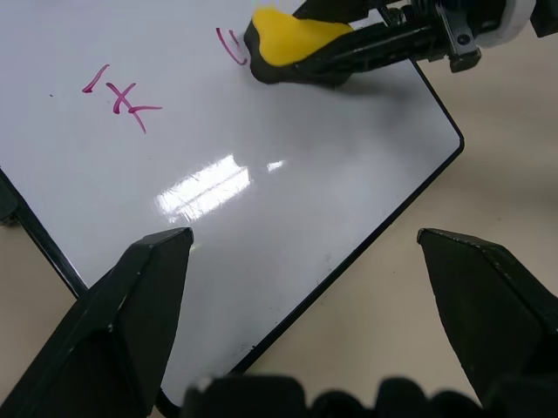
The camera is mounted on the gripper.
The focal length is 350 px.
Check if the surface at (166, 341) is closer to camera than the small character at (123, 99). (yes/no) yes
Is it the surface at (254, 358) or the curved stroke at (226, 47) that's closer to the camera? That would be the surface at (254, 358).
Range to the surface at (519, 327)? Roughly 6.4 centimetres.
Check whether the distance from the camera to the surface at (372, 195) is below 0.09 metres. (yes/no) no
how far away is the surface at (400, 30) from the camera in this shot It's about 17.3 centimetres away.
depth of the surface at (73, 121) Roughly 14.6 centimetres.
